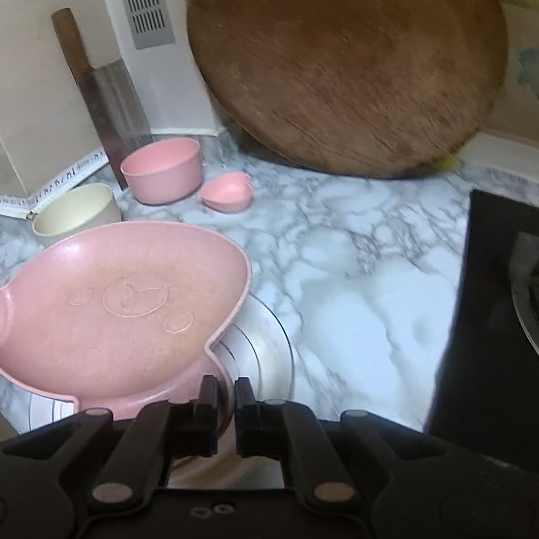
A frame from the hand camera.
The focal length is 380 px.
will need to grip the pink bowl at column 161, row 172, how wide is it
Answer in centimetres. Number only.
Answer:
9.9
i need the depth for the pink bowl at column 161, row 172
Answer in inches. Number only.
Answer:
17.4
